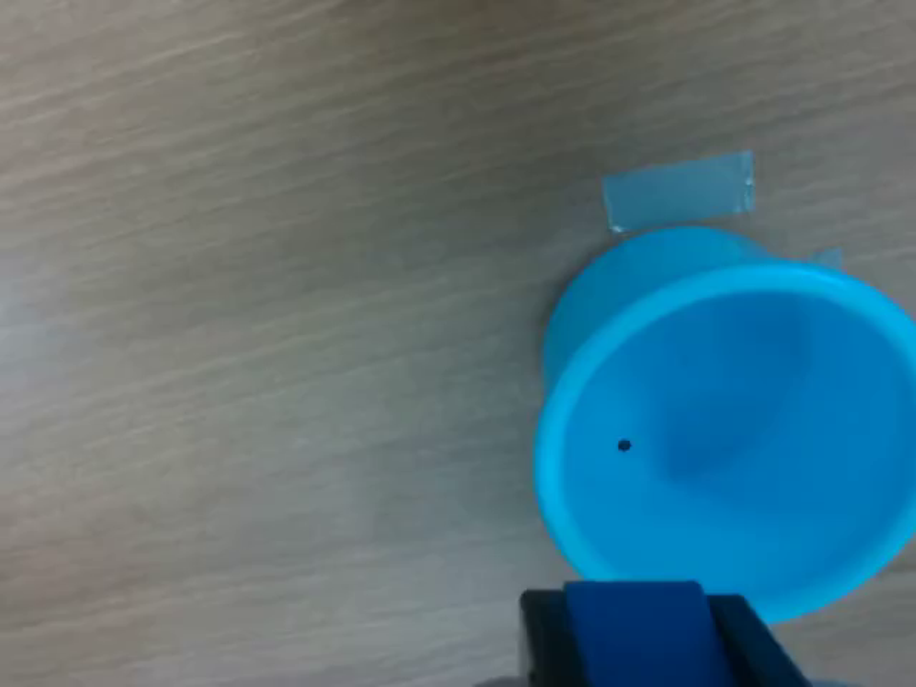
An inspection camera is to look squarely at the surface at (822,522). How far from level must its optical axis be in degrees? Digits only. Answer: 3
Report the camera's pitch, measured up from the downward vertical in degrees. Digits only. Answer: 21
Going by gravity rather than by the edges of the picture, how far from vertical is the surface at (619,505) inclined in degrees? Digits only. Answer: 1
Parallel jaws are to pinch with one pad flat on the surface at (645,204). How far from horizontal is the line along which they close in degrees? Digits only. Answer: 90
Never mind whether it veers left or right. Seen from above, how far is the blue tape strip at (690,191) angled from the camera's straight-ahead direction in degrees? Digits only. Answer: 81
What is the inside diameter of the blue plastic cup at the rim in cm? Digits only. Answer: 9
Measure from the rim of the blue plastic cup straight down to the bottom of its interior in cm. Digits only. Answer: 7
